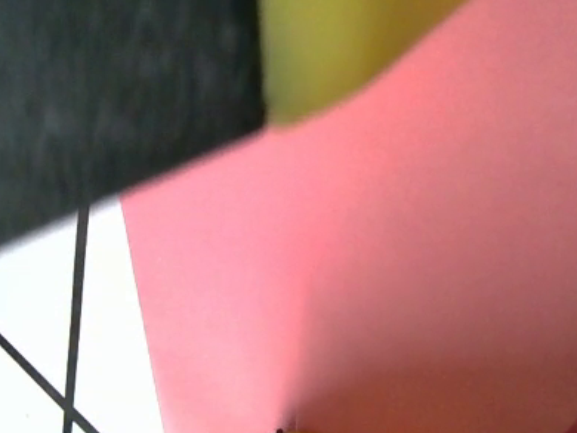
The distance between the lens and point (483,398) is 2.7 in.
From the lens, point (382,173) is about 2.9 in away.
As far as I can tell, point (159,296) is 4.3 in from the camera.
The picture puts point (3,355) at a depth of 6.2 in.
Point (441,271) is at a depth of 2.7 in.
